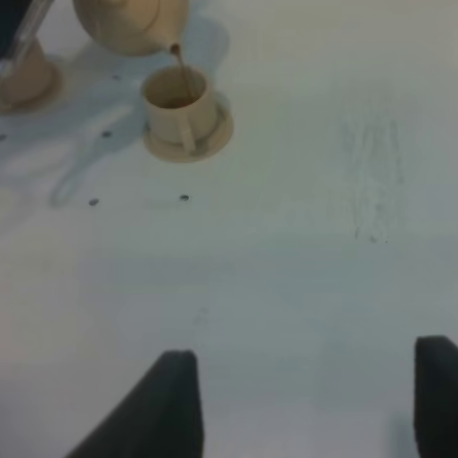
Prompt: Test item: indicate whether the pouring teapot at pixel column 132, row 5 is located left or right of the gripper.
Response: Left, judging by the image.

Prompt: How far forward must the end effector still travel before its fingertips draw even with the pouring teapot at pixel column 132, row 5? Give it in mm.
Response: 296 mm or so.

